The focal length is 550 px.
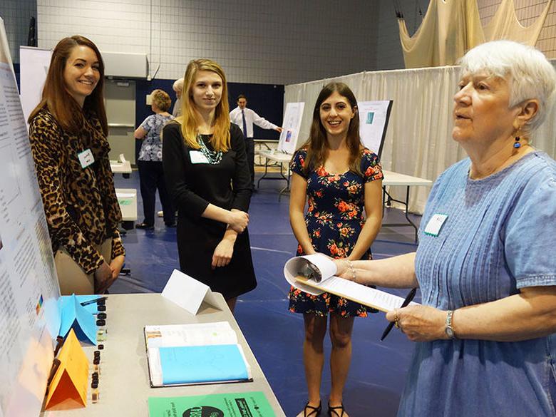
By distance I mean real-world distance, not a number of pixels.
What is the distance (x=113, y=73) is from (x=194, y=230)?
411 inches

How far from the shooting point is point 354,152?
2430 mm

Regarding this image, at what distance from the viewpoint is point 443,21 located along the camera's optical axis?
7.16m

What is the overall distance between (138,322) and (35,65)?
288cm

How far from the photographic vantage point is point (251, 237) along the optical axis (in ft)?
19.8

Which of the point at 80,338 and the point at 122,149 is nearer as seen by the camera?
the point at 80,338

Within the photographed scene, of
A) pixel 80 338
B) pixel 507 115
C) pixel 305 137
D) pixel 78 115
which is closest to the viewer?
pixel 507 115

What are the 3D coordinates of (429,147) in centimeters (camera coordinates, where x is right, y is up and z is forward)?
(206, 83, 752)

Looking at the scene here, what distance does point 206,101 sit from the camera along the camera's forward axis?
7.73 ft

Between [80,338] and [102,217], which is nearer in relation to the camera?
[80,338]

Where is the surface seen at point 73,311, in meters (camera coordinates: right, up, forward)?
(-0.52, -0.26, 1.40)

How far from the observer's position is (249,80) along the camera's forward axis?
12.8 meters

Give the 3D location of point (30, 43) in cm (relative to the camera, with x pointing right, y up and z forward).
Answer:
(-518, 344, 1155)

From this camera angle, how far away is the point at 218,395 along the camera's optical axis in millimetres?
1143

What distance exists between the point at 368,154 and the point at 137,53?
35.4 ft

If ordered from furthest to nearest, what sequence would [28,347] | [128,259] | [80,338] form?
[128,259] → [80,338] → [28,347]

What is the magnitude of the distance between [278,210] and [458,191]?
6523 millimetres

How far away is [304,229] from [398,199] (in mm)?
6276

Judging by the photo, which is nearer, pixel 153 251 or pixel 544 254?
pixel 544 254

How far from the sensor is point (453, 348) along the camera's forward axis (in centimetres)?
125

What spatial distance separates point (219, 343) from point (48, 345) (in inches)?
16.5

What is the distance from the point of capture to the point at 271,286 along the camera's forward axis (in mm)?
4426

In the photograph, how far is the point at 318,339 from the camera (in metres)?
2.49
